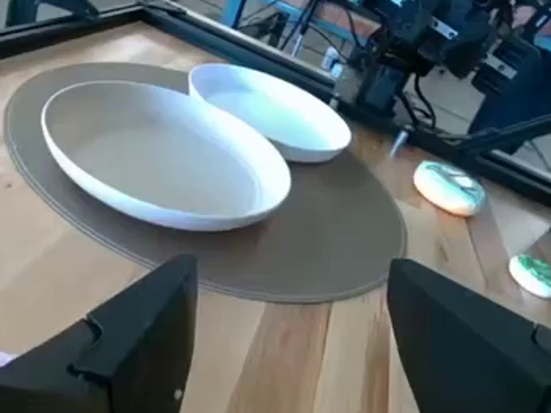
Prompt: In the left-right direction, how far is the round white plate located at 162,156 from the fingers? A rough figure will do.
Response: 0.09 m to the left

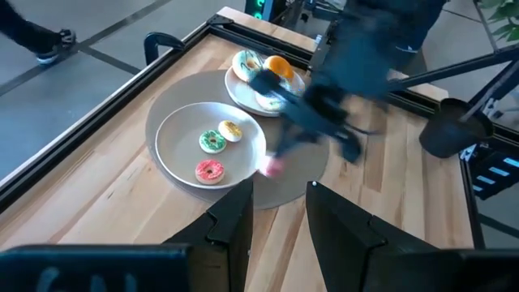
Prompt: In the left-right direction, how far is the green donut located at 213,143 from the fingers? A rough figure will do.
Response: 0.10 m to the left

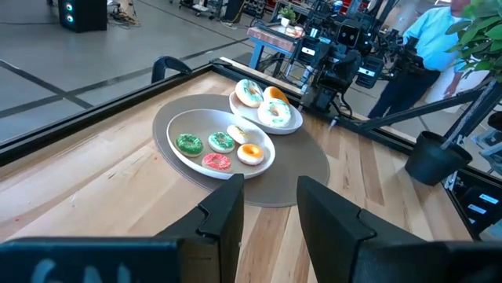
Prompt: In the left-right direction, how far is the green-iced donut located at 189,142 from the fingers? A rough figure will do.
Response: 0.12 m to the left

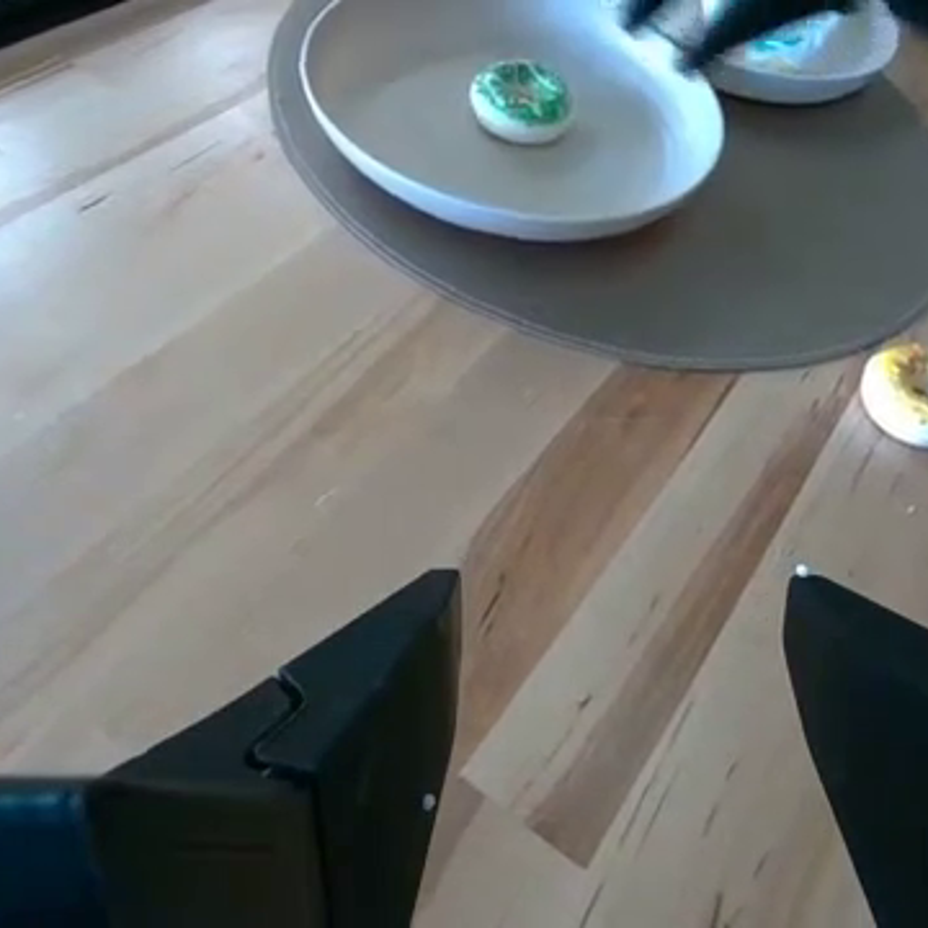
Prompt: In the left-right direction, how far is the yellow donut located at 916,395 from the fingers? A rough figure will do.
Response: 0.14 m to the right

